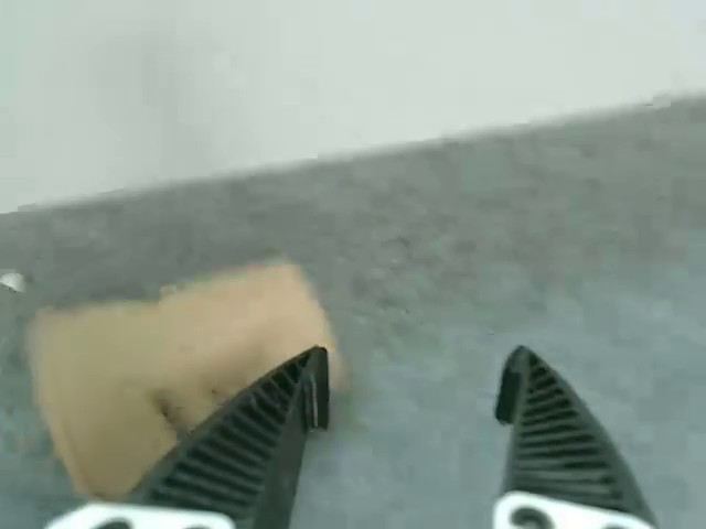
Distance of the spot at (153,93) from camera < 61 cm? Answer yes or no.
yes
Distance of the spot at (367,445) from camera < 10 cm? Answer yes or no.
no
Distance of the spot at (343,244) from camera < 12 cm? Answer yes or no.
no
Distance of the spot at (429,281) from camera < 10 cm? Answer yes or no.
no
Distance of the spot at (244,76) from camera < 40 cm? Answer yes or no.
yes
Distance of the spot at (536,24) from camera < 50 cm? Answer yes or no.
yes
